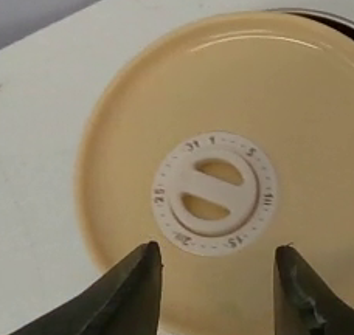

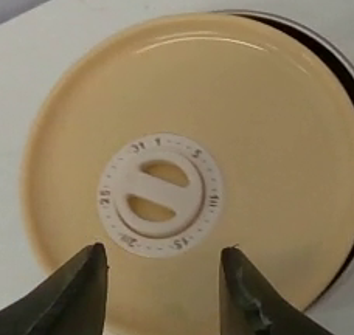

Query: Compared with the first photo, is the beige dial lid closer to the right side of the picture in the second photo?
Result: no
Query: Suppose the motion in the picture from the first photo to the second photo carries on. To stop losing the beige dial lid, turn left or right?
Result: left
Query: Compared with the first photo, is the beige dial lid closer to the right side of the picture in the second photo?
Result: no
